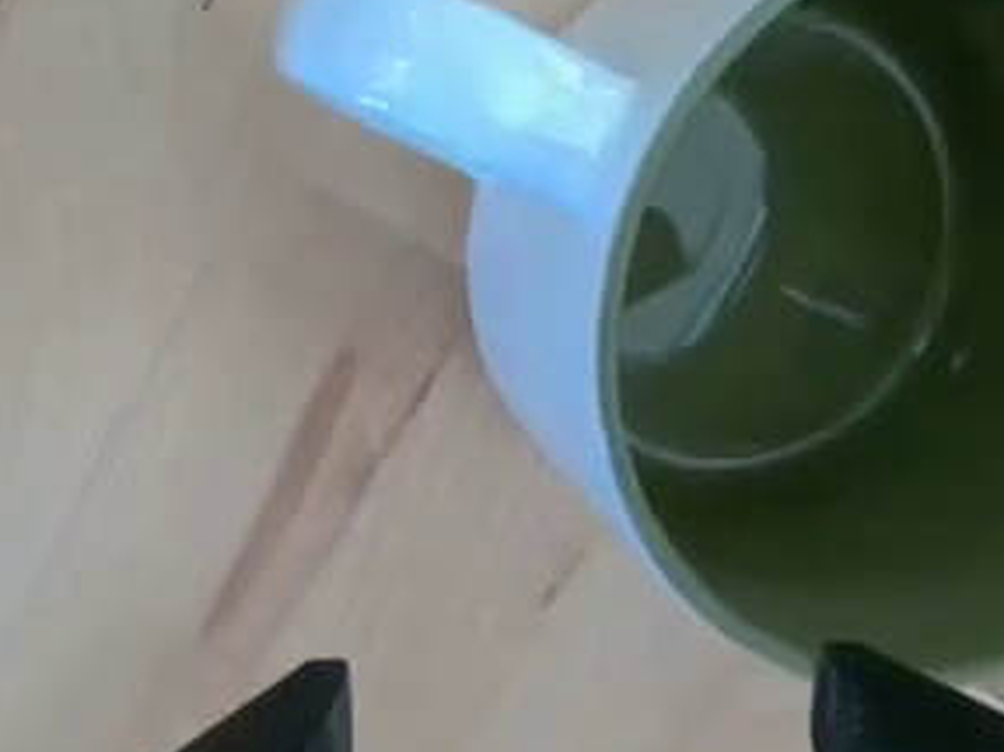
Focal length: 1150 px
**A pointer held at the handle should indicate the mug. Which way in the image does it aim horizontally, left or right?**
Right

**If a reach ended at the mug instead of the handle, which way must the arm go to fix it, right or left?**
Left

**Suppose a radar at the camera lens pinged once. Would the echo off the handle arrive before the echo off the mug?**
Yes

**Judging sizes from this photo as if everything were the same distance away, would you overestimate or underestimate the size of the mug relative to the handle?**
Underestimate

